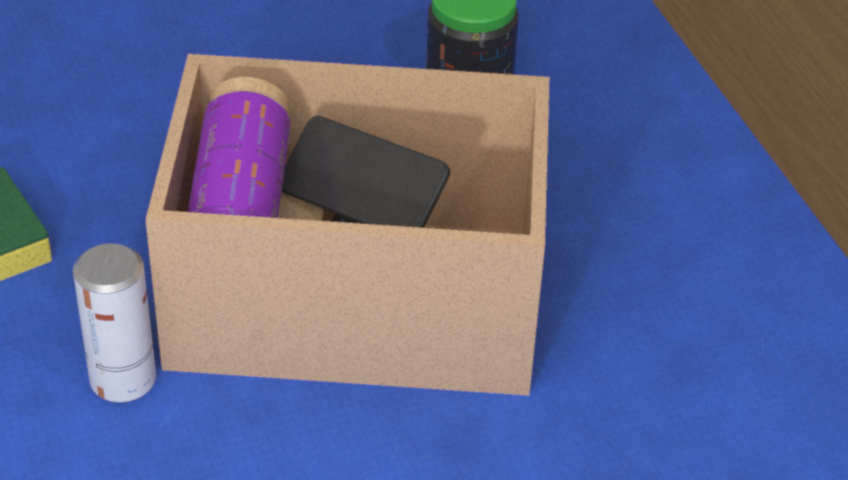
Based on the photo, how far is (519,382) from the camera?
1.464 metres

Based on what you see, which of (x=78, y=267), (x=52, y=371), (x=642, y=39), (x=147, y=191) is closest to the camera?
(x=78, y=267)

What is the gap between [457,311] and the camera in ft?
4.629

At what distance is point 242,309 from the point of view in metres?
1.426

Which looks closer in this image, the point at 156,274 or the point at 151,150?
the point at 156,274

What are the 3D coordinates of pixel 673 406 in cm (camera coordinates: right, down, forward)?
(20.2, 13.5, 147.0)

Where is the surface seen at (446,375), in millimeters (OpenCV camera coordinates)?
(18, 109, 1464)

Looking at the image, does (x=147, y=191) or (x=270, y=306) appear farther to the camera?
(x=147, y=191)

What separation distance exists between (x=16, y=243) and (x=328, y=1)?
0.467 meters

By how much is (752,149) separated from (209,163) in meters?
0.555

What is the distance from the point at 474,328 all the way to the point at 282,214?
18.4 centimetres

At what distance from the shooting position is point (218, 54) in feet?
5.835

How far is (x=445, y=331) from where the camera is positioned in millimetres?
1428

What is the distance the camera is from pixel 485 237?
136.0cm

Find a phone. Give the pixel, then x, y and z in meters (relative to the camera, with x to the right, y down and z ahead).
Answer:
(363, 176), at (-0.048, -0.051, 1.445)

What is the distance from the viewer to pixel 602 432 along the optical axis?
1.448 meters

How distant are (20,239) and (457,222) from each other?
0.378 metres

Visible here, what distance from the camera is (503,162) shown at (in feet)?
5.095

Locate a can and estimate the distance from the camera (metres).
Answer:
[115,322], 1.387 metres
